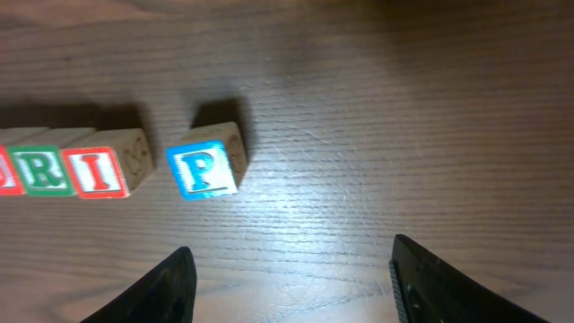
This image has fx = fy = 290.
Operator: If you stood behind the camera looking the way it points, which hand would be on the side of the wooden cube @ (34, 153): right or left?
Robot: Left
Operator: Quick one, camera's view: which side of the wooden cube @ (34, 153) is farther from the gripper, left or right?
Robot: Left
